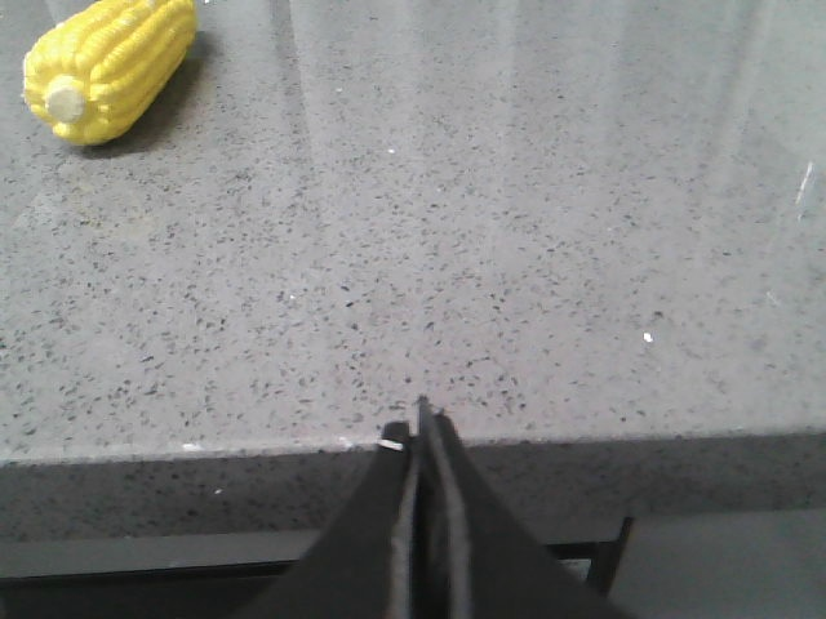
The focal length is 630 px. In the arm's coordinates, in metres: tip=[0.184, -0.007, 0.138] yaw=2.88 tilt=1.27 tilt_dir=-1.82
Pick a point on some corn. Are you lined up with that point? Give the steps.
Corn: pixel (110, 67)
Spot straight below the gripper: (435, 571)
Offset right in the image ≈ -0.130 m
Offset up in the image ≈ 0.205 m
Image right, in the arm's axes = (cos(yaw), sin(yaw)) = (cos(2.88), sin(2.88)) = (-0.966, 0.259)
Image up, in the arm's axes = (-sin(yaw), cos(yaw)) = (-0.259, -0.966)
Move = offset right × image right + offset up × image up = -0.130 × (-0.966, 0.259) + 0.205 × (-0.259, -0.966) = (0.072, -0.232) m
Goal = tip + move = (0.184, -0.007) + (0.072, -0.232) = (0.256, -0.239) m
Length of the move = √(0.072² + (-0.232)²) = 0.243 m
Lined up (within 0.02 m)? 0.243 ≥ 0.02, so no
